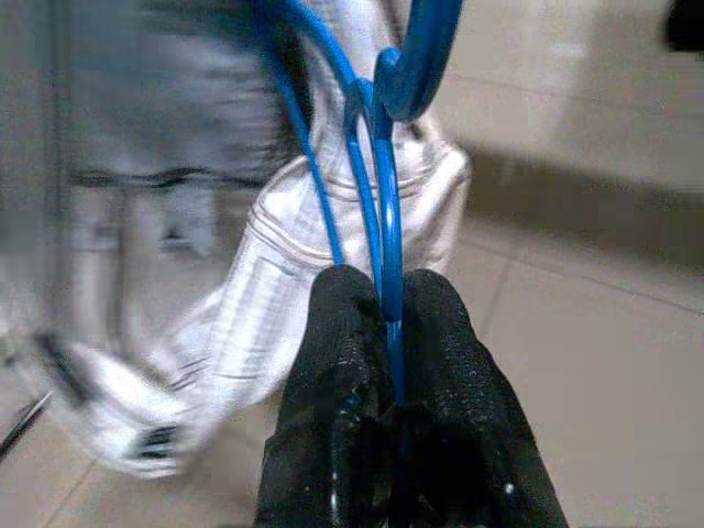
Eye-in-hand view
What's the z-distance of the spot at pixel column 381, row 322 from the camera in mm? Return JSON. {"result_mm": 76}
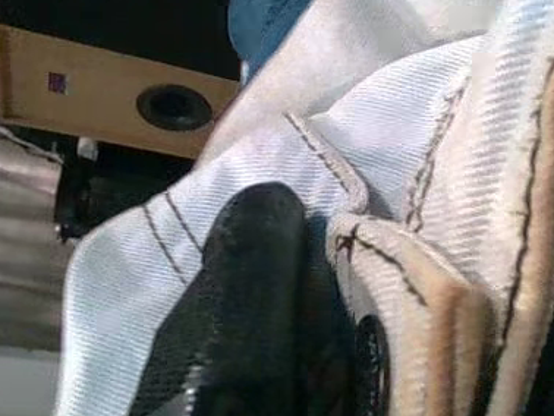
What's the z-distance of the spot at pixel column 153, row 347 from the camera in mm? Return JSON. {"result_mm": 67}
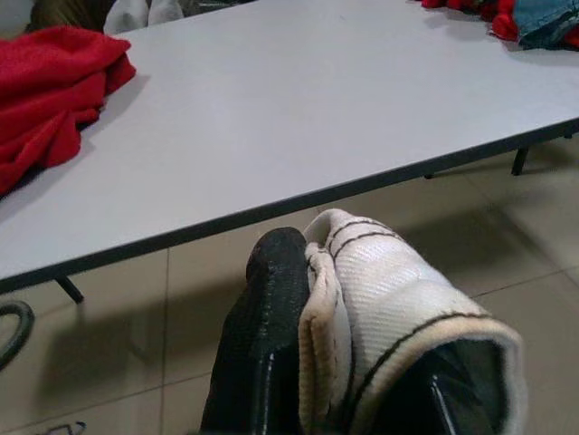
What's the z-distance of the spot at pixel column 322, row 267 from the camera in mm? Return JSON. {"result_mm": 73}
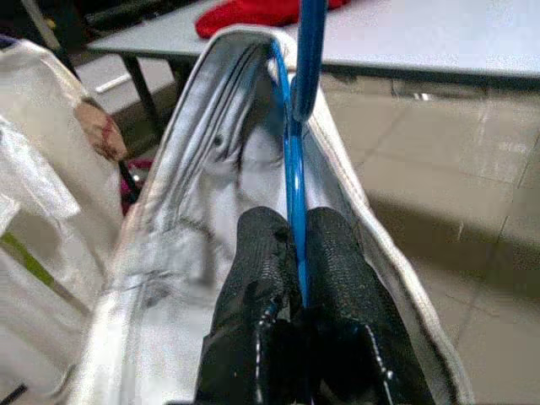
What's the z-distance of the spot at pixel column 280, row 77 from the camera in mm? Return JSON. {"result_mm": 123}
